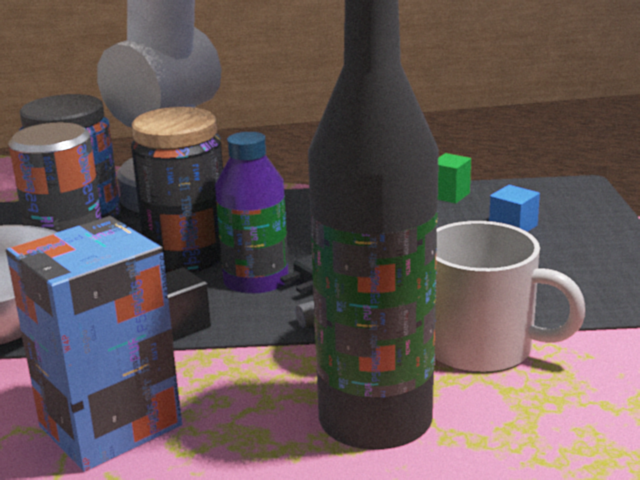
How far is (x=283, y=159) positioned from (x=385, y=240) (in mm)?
2937

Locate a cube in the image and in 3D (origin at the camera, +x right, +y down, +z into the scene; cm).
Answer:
(515, 207), at (17.6, -2.9, 86.4)

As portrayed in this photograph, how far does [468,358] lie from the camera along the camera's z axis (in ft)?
2.212

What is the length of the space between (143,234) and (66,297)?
0.285 m

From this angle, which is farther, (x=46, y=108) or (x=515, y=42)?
(x=515, y=42)

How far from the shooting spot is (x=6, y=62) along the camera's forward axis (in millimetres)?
3546

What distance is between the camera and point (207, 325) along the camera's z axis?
2.431 feet

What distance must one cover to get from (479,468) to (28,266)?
0.295 meters

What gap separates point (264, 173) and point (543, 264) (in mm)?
253

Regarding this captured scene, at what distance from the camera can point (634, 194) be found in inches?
120.80

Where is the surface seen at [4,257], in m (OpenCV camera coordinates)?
(-0.262, 0.015, 0.798)

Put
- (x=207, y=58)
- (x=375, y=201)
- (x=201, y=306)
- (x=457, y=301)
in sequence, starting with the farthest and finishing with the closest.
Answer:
1. (x=207, y=58)
2. (x=201, y=306)
3. (x=457, y=301)
4. (x=375, y=201)

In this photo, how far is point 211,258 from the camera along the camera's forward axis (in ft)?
2.713

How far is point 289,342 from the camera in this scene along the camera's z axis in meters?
0.720

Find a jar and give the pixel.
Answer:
(179, 184)

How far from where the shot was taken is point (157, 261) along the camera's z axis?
580 millimetres

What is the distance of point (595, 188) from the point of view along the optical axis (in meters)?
0.968

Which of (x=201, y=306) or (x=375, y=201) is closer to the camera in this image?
(x=375, y=201)

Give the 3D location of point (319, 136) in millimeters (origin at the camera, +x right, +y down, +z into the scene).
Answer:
(0, -59, 545)
